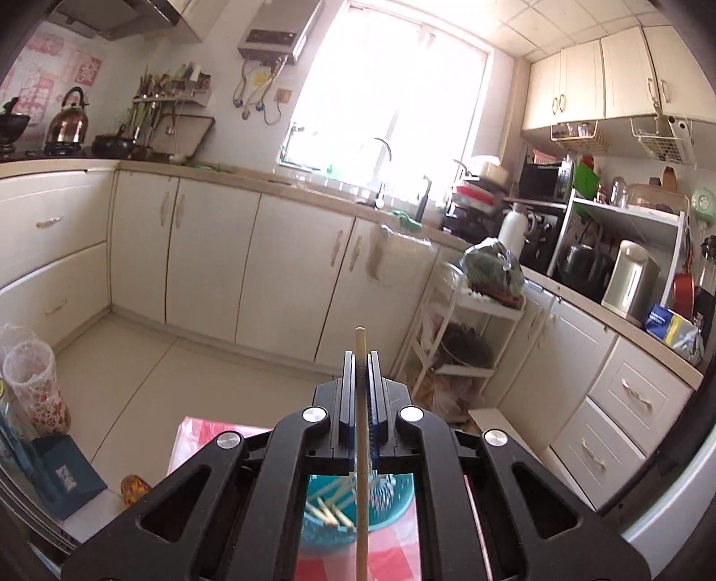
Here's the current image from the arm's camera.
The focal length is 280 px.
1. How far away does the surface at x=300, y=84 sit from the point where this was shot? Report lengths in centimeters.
124.2cm.
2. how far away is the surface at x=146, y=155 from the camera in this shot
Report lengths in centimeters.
105.1cm from the camera.
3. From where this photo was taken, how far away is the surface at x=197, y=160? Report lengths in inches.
I'd estimate 50.3in.
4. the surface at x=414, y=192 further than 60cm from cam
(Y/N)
Y
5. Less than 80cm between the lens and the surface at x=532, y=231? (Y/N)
N
